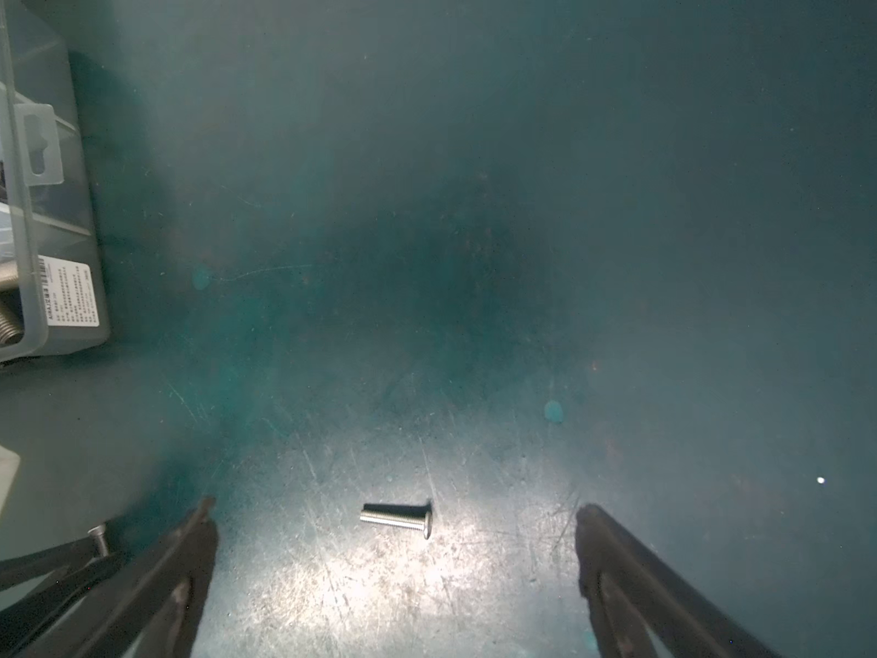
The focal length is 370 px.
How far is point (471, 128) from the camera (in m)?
0.206
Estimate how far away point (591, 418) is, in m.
0.187
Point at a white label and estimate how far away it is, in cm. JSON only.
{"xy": [68, 295], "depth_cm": 20.1}
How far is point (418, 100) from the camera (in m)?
0.212
